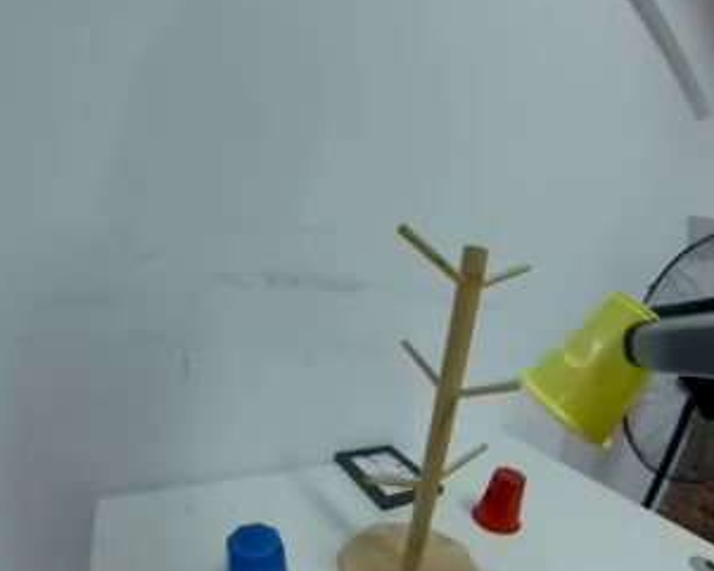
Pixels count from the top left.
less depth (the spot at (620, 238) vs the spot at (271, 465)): The spot at (271, 465).
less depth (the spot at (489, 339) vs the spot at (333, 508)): The spot at (333, 508).
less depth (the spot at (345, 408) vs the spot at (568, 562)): The spot at (568, 562).
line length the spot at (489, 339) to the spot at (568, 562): 45 centimeters.
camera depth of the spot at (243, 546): 24 centimeters.
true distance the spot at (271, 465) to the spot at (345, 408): 15 centimeters.
